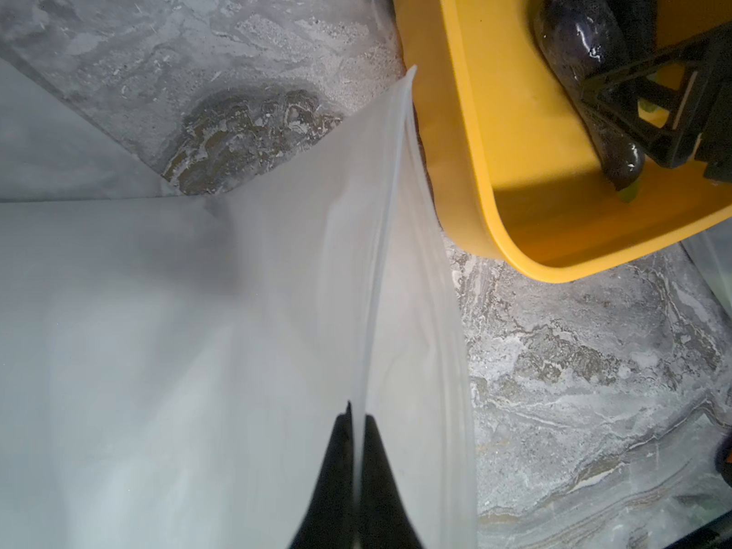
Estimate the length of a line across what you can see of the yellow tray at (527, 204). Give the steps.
Physical span ≈ 18.8 cm
Edge pixels: (403, 51), (655, 250)
Apparent span = √((655 − 403)² + (250 − 51)²) = 321 px
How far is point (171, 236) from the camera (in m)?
0.168
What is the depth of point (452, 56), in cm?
13.8
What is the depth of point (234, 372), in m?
0.177
